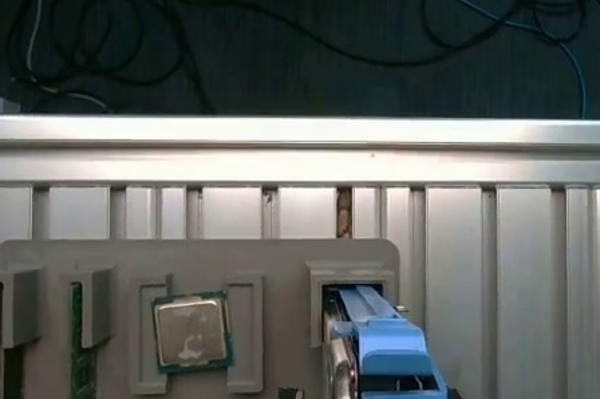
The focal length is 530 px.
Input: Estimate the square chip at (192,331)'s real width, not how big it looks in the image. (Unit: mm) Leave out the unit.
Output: 37
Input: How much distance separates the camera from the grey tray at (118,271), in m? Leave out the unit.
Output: 0.273
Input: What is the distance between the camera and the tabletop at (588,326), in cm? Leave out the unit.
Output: 29.7
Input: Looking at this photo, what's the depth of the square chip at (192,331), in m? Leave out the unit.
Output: 0.262
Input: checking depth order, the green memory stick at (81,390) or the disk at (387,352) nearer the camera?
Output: disk
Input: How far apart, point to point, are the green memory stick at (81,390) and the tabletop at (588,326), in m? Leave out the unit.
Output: 0.270
